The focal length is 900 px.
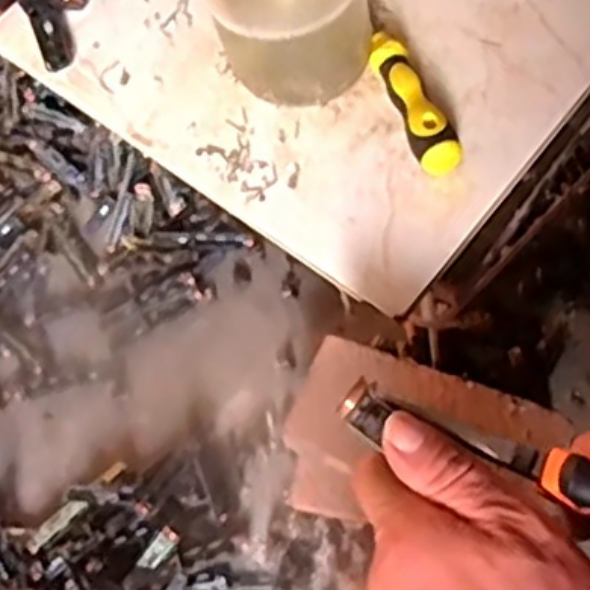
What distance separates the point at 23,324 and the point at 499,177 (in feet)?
2.10

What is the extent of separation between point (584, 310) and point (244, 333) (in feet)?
1.08

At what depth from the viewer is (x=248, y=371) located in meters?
0.88

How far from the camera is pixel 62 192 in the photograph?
995 millimetres

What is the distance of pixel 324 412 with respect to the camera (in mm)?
763

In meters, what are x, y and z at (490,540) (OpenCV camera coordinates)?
(0.065, 0.082, 0.299)

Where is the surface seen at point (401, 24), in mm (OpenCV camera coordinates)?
(56, -143, 467)

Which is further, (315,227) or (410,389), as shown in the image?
(410,389)

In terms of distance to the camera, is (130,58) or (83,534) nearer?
(130,58)

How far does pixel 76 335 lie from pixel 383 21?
1.866 ft

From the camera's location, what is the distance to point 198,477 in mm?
845

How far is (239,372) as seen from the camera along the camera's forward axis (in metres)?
0.88

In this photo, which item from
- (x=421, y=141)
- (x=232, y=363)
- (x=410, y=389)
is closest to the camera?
(x=421, y=141)

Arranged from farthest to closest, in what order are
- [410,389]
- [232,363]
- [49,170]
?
[49,170] > [232,363] > [410,389]

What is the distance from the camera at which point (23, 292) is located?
94.6 cm

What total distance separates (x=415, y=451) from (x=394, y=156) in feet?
0.56

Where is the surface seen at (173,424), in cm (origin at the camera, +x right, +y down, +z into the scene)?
(-11.3, 12.1, 87.6)

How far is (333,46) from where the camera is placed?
17.08 inches

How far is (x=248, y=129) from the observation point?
1.490 ft

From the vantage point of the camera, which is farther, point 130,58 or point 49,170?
point 49,170

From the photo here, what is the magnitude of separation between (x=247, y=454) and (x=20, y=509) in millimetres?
213

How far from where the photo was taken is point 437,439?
318mm

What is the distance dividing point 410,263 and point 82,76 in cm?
20.8
